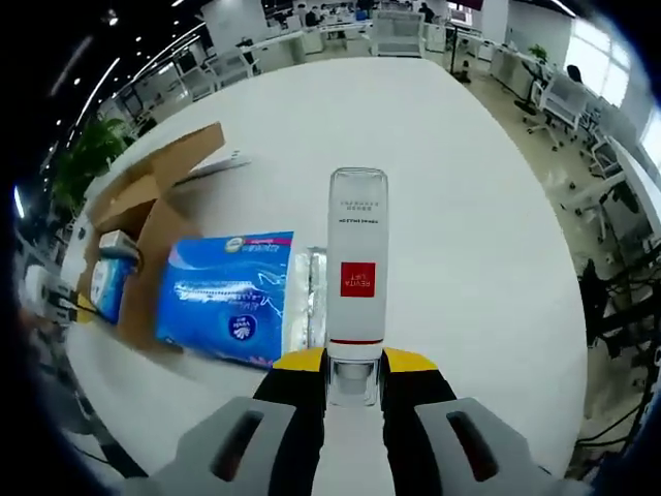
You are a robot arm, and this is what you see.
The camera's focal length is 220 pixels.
* **the red label at x=356, y=274 z distance from camera (centimeters):** 9
